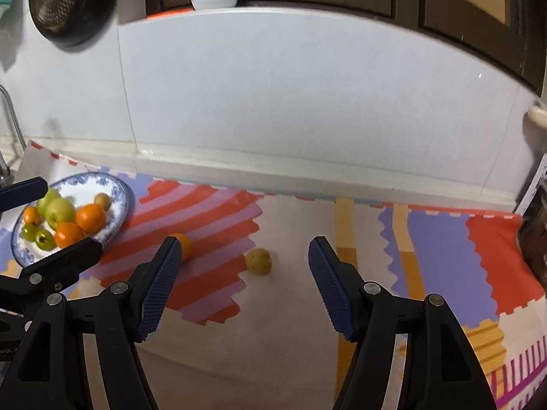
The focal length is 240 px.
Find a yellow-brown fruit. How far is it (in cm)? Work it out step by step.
Position in the image: (259, 261)
Endpoints: (244, 262), (271, 262)
Span in pixels = 271 − 244 = 27 px
True span ≈ 2.8 cm
Distance from the camera = focal length × true span ÷ span in pixels = 240 × 2.8 ÷ 27 = 24.9 cm
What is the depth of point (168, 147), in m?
0.35
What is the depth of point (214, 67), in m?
0.27
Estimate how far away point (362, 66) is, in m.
0.23
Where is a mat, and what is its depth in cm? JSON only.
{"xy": [437, 250], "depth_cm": 24.0}
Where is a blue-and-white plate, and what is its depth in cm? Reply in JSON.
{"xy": [118, 189], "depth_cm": 34.1}
